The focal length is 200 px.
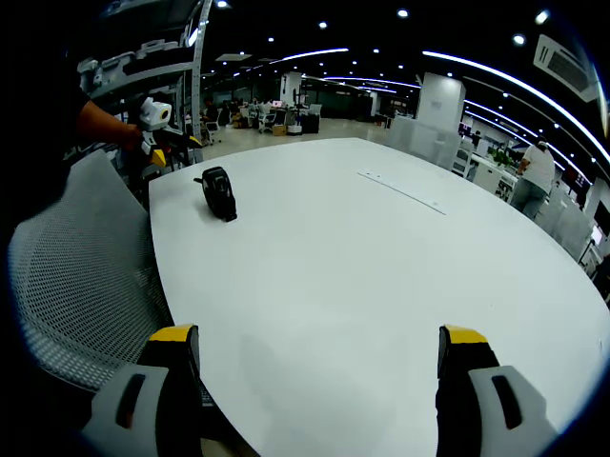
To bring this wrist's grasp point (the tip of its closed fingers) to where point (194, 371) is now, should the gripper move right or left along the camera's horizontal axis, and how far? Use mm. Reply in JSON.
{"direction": "left", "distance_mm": 59}

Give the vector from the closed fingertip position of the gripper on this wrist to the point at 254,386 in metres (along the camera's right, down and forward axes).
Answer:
(-0.060, 0.087, 0.026)

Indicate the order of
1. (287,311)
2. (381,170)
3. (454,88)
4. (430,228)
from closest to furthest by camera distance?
1. (287,311)
2. (430,228)
3. (381,170)
4. (454,88)

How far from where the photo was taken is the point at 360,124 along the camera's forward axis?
534.4 cm

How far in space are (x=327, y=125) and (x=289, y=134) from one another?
1.393 metres

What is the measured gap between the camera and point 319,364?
0.178 metres

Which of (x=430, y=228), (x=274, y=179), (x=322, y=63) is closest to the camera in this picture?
(x=430, y=228)

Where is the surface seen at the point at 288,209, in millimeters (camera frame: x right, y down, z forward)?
(-49, -50, 408)

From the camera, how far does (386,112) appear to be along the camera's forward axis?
537.4 centimetres

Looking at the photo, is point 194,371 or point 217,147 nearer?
point 194,371

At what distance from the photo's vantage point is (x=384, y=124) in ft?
17.501

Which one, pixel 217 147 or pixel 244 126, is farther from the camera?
pixel 244 126

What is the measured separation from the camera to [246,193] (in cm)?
45.4

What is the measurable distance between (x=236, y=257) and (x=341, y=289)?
161mm

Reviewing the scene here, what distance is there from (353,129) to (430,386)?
5.433 m

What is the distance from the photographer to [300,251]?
0.313 metres

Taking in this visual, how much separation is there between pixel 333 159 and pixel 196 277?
634mm

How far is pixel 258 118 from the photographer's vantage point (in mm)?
4137

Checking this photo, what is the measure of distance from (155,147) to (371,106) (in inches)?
273.37

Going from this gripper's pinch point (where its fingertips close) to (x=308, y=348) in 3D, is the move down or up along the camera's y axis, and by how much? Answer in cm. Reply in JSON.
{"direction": "down", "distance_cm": 6.1}

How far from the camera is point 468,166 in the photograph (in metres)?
2.277

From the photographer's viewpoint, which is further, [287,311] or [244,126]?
[244,126]

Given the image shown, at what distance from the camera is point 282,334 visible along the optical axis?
7.99 inches

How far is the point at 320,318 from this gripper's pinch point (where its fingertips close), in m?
0.105

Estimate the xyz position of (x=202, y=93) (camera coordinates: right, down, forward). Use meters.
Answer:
(-3.340, -4.285, 4.363)

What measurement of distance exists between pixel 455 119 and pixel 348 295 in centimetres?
587.7

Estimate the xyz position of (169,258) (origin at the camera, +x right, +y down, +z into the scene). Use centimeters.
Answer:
(-23.5, 4.0, 27.0)
